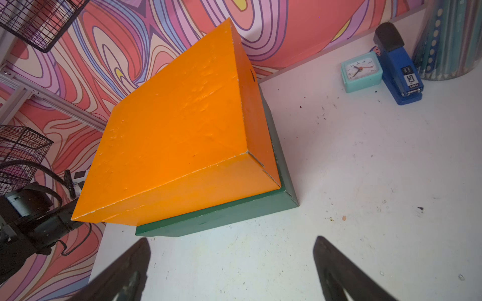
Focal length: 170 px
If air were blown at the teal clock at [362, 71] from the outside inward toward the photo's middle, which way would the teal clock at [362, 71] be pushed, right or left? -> left
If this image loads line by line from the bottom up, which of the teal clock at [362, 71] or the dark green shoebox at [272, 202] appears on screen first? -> the dark green shoebox
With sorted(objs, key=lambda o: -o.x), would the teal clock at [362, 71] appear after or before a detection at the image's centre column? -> before
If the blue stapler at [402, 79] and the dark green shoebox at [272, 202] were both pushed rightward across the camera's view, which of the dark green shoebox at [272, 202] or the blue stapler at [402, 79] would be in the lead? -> the blue stapler
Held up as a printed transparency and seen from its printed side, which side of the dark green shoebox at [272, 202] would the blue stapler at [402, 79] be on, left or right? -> right
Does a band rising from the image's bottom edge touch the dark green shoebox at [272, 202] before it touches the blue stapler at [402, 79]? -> yes
